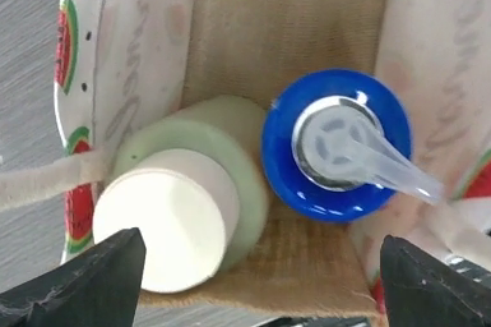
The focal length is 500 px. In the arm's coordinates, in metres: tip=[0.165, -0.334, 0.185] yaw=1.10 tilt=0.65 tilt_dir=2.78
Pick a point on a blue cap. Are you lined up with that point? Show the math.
Blue cap: at (309, 198)
Going straight down, the gripper lands at: (271, 203)
Offset right in the image: about 0.015 m
Offset up in the image: about 0.005 m
Image right, in the arm's axes = (cos(yaw), sin(yaw)) = (cos(1.10), sin(1.10)) = (0.454, 0.891)
Image up, in the arm's axes = (-sin(yaw), cos(yaw)) = (-0.891, 0.454)
Move = offset right * image right + offset up * image up = 0.015 * (0.454, 0.891) + 0.005 * (-0.891, 0.454) = (0.002, 0.016) m
New position = tip + move = (0.165, -0.334) + (0.002, 0.016) = (0.167, -0.318) m
Distance to move = sqrt(0.002^2 + 0.016^2) = 0.016 m
Lined up (within 0.02 m)? 0.016 < 0.02, so yes
